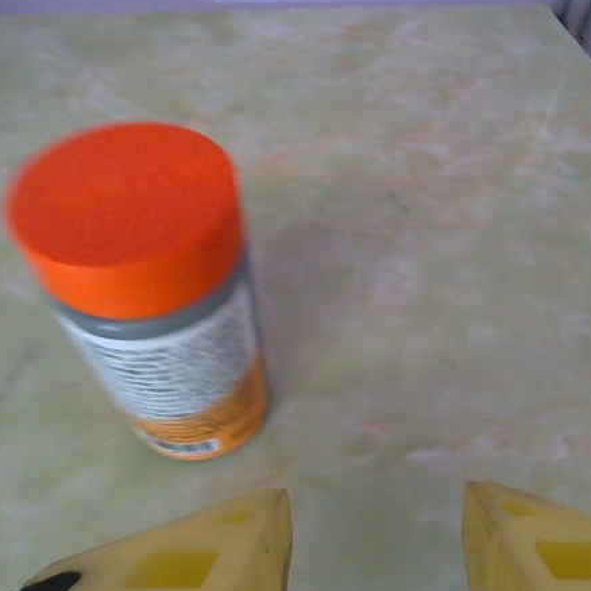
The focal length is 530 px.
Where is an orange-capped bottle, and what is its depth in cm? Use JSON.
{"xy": [124, 216], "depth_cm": 11.5}
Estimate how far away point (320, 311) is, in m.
0.236
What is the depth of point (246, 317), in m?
0.148
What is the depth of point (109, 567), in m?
0.066
